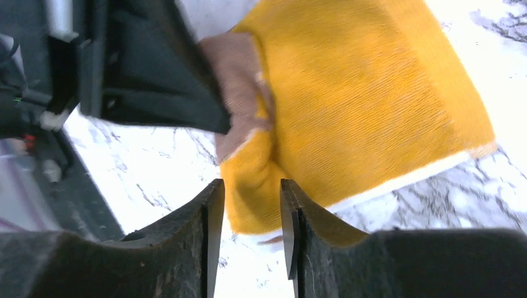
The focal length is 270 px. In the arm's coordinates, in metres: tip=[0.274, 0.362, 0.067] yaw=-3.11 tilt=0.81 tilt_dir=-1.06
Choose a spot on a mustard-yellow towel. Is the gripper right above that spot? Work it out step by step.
Mustard-yellow towel: at (353, 102)
Spot straight below the gripper: (269, 174)
Error right in the picture ≈ 0.046 m
Error up in the picture ≈ 0.044 m
Picture right, in the arm's axes = (cos(yaw), sin(yaw)) = (cos(-3.11), sin(-3.11)) = (-1.000, -0.032)
Picture up, in the arm's axes = (-sin(yaw), cos(yaw)) = (0.032, -1.000)
Move = error right × picture right + error up × picture up = 0.046 × (-1.000, -0.032) + 0.044 × (0.032, -1.000) = (-0.045, -0.045) m
Target = tip + move = (0.274, 0.362) + (-0.045, -0.045) = (0.229, 0.317) m
Length of the move = √((-0.045)² + (-0.045)²) = 0.064 m
Lined up (within 0.02 m)? 0.064 ≥ 0.02, so no
